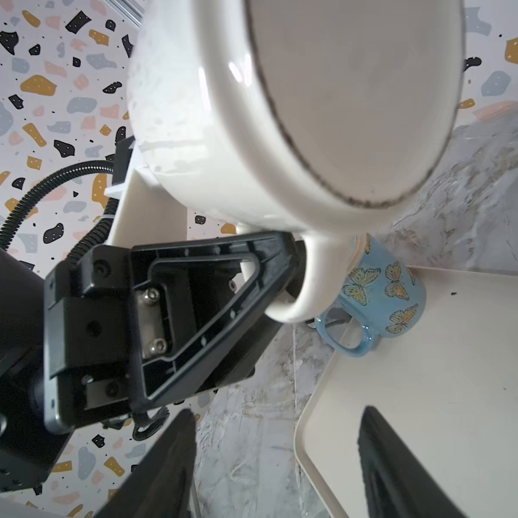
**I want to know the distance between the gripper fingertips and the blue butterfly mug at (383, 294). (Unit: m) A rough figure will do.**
0.25 m

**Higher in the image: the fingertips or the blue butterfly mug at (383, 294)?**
the blue butterfly mug at (383, 294)

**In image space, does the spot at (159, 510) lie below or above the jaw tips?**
below

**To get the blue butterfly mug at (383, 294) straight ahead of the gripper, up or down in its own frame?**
down

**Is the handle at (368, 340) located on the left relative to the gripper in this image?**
no

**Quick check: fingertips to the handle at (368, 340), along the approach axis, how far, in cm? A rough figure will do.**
21 cm

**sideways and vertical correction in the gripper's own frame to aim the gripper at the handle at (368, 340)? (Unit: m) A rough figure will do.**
right 0.11 m and down 0.16 m

